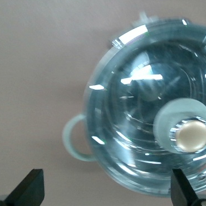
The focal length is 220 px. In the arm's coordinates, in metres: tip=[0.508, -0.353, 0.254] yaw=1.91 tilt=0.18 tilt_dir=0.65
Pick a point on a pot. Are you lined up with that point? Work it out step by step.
Pot: at (178, 117)
Where the gripper would land: (108, 90)
Offset right in the image ≈ 0.081 m
Offset up in the image ≈ 0.010 m (measured in the arm's xy plane; from this camera angle, the point appears below the landing spot)
Image right, in the arm's axes = (cos(yaw), sin(yaw)) = (cos(1.91), sin(1.91)) = (-0.333, 0.943)
Image up, in the arm's axes = (-sin(yaw), cos(yaw)) = (-0.943, -0.333)
Move = offset right × image right + offset up × image up = 0.081 × (-0.333, 0.943) + 0.010 × (-0.943, -0.333) = (-0.036, 0.073) m
Goal = tip + move = (0.508, -0.353) + (-0.036, 0.073) = (0.472, -0.280) m
Length of the move = √((-0.036)² + 0.073²) = 0.081 m
Lined up (within 0.02 m)? 0.081 ≥ 0.02, so no
